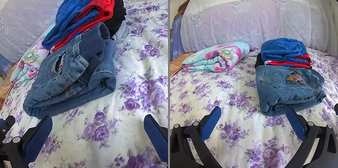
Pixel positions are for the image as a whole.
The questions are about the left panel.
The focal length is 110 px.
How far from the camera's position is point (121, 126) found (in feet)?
0.40

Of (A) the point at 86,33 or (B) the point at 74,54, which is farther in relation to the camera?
(A) the point at 86,33

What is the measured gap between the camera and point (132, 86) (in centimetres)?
15.2

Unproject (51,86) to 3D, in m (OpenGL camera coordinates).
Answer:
(-0.056, -0.004, -0.190)

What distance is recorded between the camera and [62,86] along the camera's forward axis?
17.6cm

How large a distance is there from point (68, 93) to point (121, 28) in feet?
0.74

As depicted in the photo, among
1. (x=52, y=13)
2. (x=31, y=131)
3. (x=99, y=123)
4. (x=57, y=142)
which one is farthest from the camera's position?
(x=52, y=13)

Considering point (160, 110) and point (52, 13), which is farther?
point (52, 13)

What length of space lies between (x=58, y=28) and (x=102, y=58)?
0.19 meters

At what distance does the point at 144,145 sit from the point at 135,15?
407mm

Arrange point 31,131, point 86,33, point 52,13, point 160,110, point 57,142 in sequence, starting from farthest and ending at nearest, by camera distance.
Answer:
point 52,13 → point 86,33 → point 57,142 → point 160,110 → point 31,131

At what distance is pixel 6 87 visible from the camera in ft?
2.50

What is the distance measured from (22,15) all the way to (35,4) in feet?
0.52

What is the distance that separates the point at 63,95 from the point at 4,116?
47.2cm

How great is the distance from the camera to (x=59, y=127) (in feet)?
0.63

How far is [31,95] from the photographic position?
0.23 meters

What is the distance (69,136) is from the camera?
0.527 ft

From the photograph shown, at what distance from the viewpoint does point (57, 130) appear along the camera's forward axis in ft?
0.62

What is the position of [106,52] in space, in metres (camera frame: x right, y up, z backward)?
(0.037, 0.054, -0.187)

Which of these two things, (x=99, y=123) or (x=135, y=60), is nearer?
(x=99, y=123)

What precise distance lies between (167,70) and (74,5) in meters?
0.26

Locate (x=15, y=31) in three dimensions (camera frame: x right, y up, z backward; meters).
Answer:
(-0.641, 0.464, -0.824)

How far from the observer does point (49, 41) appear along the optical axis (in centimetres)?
32.6
